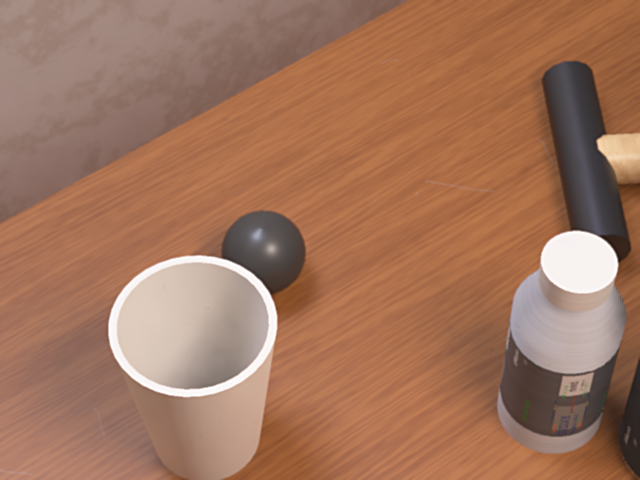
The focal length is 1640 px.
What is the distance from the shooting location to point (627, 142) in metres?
0.80

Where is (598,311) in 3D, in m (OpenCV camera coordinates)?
(0.111, 0.029, 0.654)

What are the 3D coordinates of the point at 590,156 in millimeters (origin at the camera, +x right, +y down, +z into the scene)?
(131, -40, 792)

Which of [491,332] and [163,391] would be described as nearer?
[163,391]

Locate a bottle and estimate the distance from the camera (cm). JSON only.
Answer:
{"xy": [562, 346], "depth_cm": 66.0}

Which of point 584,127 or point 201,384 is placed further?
point 584,127

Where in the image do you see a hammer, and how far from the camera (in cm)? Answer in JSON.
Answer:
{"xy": [589, 155], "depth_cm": 79.2}

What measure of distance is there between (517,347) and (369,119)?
20.2 cm

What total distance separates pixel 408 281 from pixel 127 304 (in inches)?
6.44

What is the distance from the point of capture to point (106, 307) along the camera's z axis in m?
0.77

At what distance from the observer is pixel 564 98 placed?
0.82 meters

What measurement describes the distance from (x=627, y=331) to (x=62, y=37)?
541 millimetres

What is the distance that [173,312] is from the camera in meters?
0.70

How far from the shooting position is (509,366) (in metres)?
0.70

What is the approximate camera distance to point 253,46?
1298 mm

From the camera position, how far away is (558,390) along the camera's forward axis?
68.2cm

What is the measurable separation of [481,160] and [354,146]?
65 mm

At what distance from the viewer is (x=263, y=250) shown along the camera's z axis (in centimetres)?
74.7

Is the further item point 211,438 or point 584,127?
point 584,127
